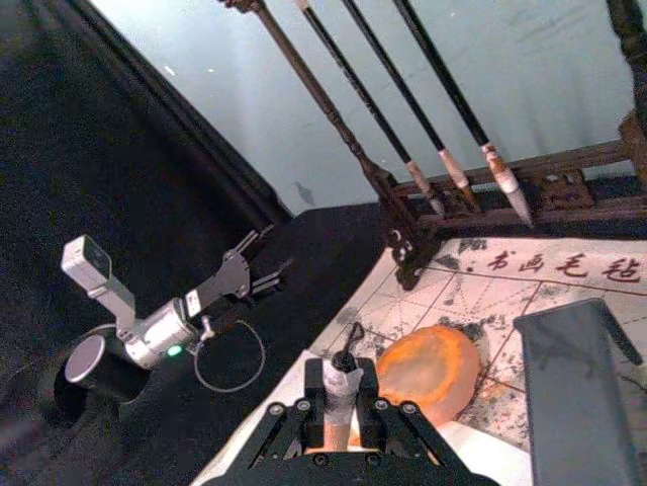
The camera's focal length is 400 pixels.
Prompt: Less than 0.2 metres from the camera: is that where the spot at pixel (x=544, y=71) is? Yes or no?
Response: no

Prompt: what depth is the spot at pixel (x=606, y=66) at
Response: 0.322 metres

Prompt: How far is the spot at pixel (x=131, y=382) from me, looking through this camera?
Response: 0.473 metres

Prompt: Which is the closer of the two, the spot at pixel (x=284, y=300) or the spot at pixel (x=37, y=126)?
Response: the spot at pixel (x=284, y=300)

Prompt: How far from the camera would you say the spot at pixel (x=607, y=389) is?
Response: 0.185 metres

